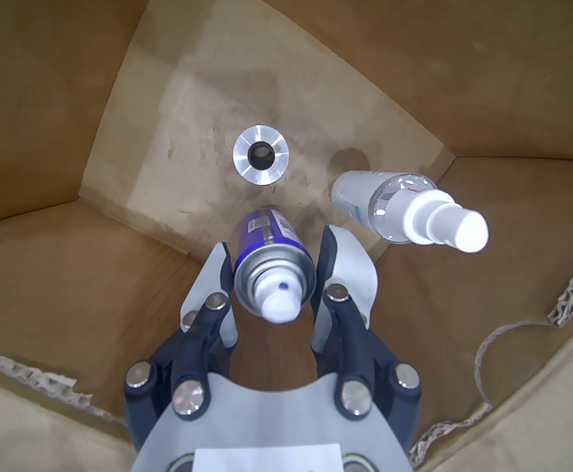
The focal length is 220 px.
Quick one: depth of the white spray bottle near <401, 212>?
The depth is 11.5 centimetres.
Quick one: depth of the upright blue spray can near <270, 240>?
The depth is 11.0 centimetres.
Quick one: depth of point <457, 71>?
The depth is 12.6 centimetres.
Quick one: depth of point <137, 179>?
The depth is 20.7 centimetres.
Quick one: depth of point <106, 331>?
The depth is 12.5 centimetres.
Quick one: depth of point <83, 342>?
The depth is 11.4 centimetres.
